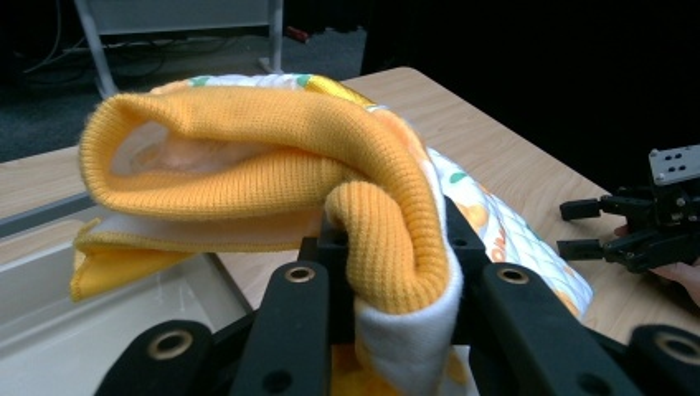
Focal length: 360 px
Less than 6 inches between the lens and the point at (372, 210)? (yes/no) yes
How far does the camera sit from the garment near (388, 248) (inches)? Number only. 2.8
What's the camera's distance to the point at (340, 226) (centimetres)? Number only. 8.5
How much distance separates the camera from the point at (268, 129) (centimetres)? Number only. 9.2
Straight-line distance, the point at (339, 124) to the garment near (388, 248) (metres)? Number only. 0.034
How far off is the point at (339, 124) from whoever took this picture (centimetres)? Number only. 8.8
